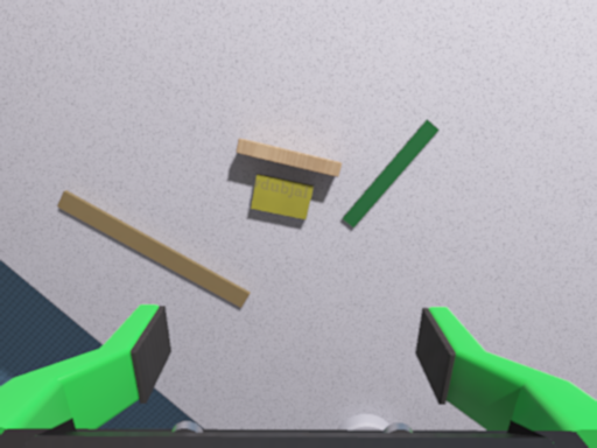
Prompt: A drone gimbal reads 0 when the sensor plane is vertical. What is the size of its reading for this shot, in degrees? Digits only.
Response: 77

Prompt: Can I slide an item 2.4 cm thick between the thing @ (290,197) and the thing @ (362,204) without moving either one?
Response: Yes

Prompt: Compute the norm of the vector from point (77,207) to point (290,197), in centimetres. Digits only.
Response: 27.5

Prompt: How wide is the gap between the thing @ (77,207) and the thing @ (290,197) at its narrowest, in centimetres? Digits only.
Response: 10.4

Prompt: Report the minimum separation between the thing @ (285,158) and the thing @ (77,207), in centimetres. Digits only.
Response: 15.7

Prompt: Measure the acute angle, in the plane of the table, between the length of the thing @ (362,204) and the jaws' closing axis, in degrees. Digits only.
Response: 52

